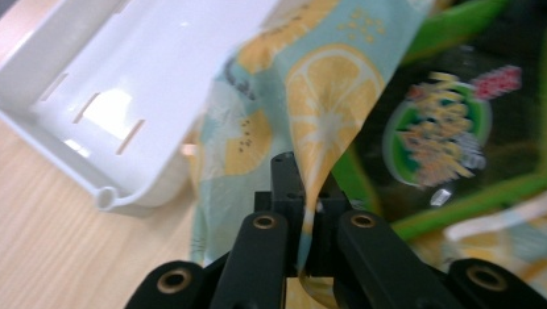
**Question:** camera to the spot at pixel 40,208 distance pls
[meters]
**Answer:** 0.229 meters.

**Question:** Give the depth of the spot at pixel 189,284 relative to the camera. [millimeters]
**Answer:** 56 millimeters.

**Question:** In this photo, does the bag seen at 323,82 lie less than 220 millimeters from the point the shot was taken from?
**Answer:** Yes.

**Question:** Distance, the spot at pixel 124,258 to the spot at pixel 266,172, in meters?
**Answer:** 0.138 meters.

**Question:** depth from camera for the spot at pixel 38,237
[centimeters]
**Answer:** 21.9 centimeters.

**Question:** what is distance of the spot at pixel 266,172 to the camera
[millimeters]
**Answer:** 129 millimeters.

